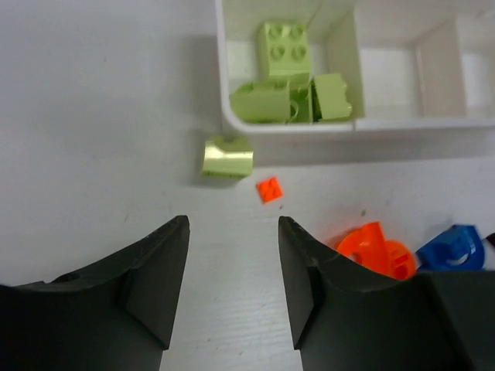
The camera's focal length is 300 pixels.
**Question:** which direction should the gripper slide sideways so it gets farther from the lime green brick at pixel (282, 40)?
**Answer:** Left

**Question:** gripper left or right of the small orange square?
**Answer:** Left

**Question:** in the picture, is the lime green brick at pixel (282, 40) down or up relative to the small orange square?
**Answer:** Up

